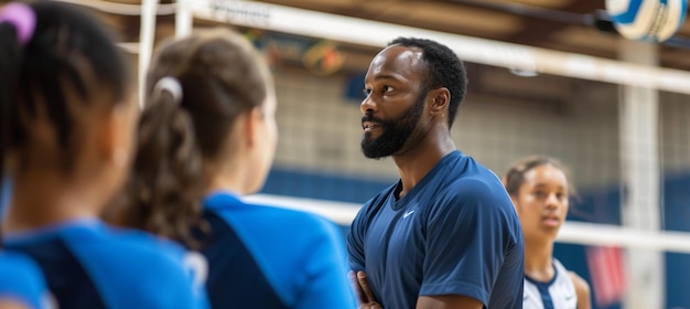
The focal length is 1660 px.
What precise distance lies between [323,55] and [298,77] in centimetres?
121

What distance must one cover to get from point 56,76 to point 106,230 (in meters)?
0.26

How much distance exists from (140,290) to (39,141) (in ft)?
0.75

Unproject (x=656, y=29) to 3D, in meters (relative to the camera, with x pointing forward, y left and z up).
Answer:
(9.56, -1.80, 0.72)

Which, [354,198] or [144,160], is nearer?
[144,160]

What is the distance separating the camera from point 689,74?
13.8m

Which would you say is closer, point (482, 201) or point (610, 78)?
point (482, 201)

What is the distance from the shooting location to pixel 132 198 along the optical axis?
263 centimetres

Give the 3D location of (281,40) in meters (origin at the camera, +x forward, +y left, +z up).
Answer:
(20.98, 0.80, 1.44)

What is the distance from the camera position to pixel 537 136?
2512 cm

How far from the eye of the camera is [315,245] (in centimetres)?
276

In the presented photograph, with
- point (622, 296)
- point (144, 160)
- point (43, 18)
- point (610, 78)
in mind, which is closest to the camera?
point (43, 18)

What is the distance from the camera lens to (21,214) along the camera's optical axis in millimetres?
2127

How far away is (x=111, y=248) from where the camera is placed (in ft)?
7.00

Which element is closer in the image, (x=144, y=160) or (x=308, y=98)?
(x=144, y=160)

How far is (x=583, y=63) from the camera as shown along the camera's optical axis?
12.7 meters

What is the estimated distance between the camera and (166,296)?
213cm

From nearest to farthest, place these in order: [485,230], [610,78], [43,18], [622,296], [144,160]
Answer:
[43,18]
[144,160]
[485,230]
[610,78]
[622,296]

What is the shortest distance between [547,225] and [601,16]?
468cm

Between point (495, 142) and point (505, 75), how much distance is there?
1275 millimetres

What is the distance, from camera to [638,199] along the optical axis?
49.0 ft

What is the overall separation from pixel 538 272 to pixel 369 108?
7.26 feet

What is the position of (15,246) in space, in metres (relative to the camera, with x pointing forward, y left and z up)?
(2.09, 0.41, -0.12)
